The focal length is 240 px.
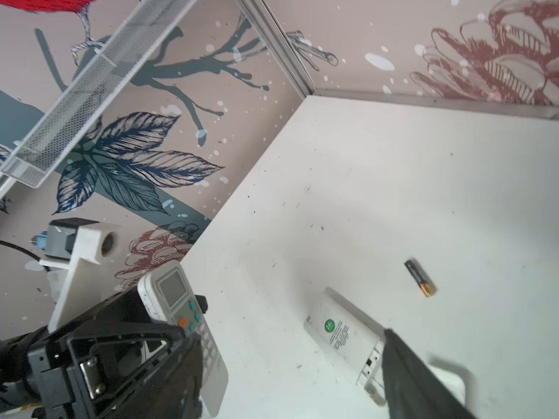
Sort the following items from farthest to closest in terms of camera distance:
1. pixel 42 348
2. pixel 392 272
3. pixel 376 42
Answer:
pixel 376 42 > pixel 392 272 > pixel 42 348

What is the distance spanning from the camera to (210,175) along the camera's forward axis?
0.691 meters

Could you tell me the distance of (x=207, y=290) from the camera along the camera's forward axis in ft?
1.749

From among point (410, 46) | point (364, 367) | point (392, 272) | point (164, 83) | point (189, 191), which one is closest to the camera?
point (364, 367)

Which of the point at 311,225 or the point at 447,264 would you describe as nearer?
the point at 447,264

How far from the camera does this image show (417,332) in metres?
0.261

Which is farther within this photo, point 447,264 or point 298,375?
point 298,375

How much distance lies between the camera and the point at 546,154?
0.845 ft

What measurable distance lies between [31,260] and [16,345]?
1.542 ft

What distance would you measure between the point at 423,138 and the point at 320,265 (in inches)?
9.70

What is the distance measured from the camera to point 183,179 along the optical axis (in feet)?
2.169

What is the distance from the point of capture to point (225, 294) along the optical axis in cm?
49.0

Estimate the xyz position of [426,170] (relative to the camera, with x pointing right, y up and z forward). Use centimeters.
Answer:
(21.4, 5.3, 34.1)

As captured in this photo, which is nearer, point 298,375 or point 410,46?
point 298,375

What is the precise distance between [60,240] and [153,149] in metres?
0.433

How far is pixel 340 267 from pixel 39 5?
2.155 ft

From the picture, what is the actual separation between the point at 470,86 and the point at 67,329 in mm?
562

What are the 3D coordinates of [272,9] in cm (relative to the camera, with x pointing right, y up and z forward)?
(-1.6, 43.9, 56.7)

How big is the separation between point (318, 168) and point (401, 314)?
0.295 meters

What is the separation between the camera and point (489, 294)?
0.235m

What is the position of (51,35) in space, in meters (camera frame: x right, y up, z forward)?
(-0.411, 0.296, 0.461)

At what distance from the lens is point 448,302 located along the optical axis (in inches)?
10.03

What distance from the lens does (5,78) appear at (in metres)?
0.456
